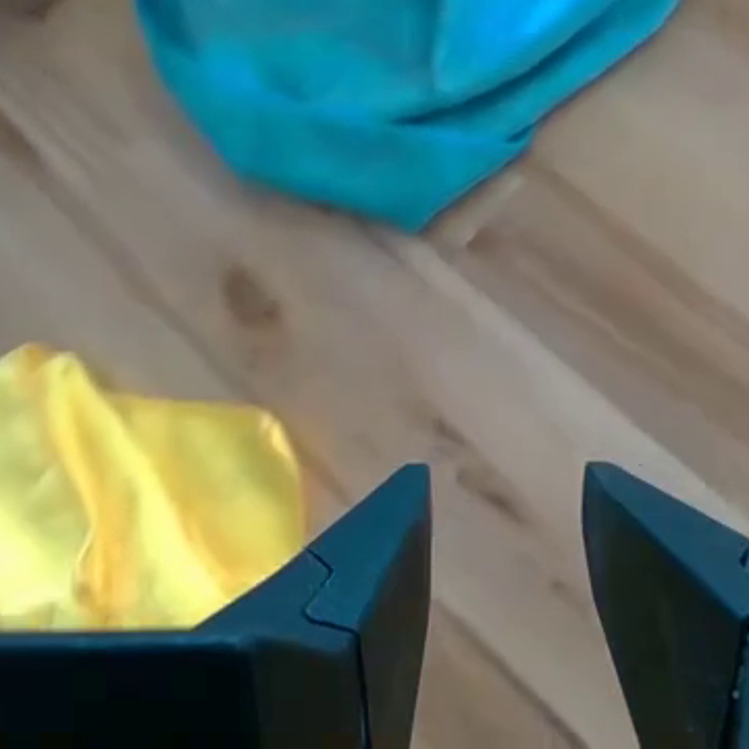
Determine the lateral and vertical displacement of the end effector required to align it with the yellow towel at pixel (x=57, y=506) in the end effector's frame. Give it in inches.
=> Left 6.2 in and down 3.1 in
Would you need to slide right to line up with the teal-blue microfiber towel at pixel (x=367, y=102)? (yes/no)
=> No
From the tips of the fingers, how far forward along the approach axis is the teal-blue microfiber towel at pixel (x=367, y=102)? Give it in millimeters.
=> 194 mm
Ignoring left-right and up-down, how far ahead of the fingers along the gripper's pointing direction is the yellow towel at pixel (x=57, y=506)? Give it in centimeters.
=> 12.0 cm
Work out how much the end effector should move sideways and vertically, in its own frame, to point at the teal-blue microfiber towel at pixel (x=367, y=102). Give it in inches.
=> Left 1.8 in and up 2.5 in
